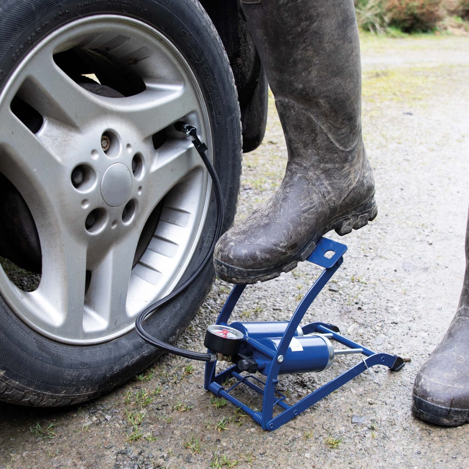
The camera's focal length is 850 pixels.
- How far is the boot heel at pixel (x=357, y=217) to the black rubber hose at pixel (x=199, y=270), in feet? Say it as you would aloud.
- One foot
